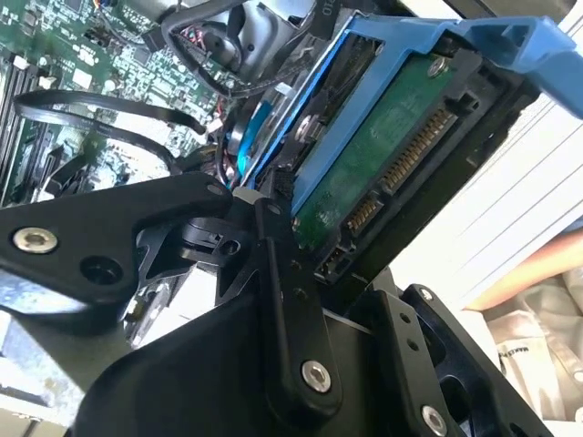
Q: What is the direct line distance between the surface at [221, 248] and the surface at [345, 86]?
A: 8.5 cm
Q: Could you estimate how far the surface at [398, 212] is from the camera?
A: 9.8 cm
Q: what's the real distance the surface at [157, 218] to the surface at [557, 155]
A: 41.4 cm
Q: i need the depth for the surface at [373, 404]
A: 7.4 cm
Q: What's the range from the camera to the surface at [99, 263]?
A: 6.7 cm
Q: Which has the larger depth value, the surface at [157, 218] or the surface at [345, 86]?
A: the surface at [345, 86]
